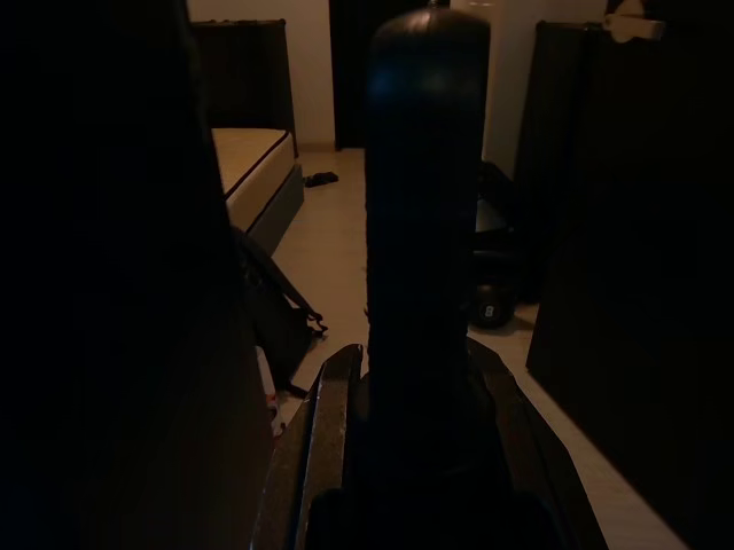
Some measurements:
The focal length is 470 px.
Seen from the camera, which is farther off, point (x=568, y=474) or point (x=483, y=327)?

point (x=483, y=327)

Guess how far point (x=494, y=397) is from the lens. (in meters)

0.08 meters

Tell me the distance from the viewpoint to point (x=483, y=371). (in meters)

0.09 meters

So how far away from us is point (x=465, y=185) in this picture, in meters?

0.06 meters

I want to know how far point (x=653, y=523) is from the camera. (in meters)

0.83 meters

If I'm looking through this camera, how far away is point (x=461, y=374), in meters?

0.07 meters

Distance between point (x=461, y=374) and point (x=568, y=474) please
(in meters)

0.02 meters

